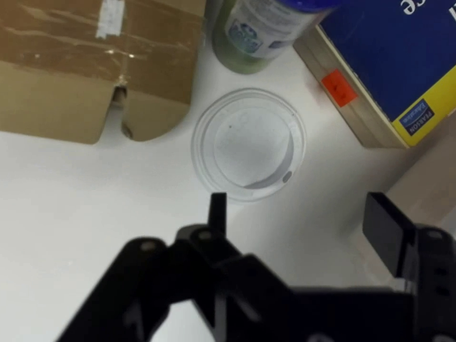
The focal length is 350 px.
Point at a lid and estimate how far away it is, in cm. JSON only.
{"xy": [251, 142], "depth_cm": 27.9}
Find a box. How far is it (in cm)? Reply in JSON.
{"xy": [152, 61], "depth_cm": 20.8}
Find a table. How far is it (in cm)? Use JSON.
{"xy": [43, 204], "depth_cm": 25.7}
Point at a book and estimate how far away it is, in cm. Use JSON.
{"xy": [423, 57], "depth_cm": 25.5}
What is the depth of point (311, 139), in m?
0.29
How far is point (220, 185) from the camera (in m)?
0.28
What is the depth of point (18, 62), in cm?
19.6
